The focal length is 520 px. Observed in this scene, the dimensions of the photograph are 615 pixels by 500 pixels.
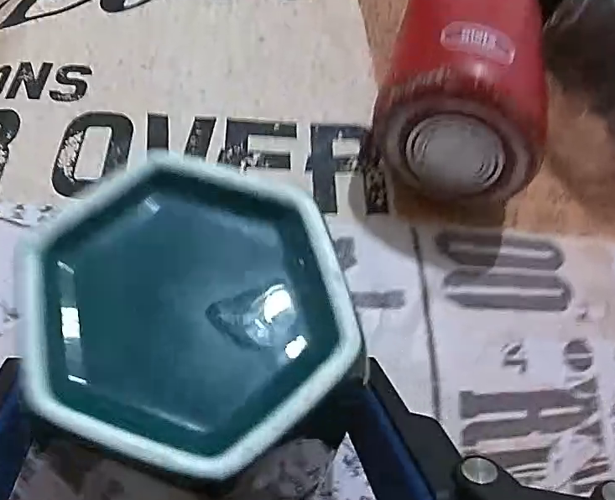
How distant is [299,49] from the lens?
219mm

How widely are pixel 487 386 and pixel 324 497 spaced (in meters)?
0.063

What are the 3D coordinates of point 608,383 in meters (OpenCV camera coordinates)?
(0.117, 0.050, 0.167)

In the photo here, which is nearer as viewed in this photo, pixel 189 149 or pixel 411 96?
pixel 411 96

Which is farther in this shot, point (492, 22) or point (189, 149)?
point (189, 149)

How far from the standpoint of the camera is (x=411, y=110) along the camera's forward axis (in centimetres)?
15.1

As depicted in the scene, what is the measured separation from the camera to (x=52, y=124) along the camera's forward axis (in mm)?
177

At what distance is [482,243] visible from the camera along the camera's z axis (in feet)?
0.603

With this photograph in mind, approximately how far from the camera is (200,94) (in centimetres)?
19.7

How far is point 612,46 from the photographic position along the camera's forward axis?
169 mm

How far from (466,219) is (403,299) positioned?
0.146ft

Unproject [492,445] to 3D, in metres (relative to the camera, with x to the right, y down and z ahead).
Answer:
(0.061, 0.061, 0.149)

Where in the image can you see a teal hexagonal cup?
[192,315]

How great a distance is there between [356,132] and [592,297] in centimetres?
11.6

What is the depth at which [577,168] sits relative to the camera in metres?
0.213

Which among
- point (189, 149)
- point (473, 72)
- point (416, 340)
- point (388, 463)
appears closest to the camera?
point (388, 463)

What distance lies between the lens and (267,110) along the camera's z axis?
0.650ft

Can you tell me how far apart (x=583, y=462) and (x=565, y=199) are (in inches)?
4.27
